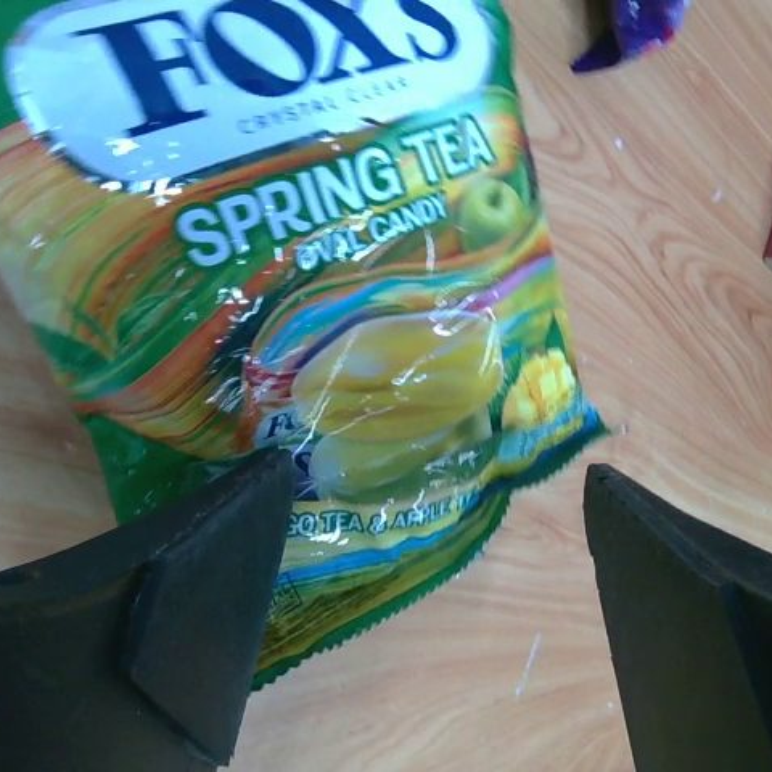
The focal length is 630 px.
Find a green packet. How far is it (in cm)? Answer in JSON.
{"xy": [256, 216], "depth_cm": 11.6}
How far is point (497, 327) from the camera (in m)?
0.149
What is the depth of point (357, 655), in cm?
17.6
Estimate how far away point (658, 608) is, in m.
0.098
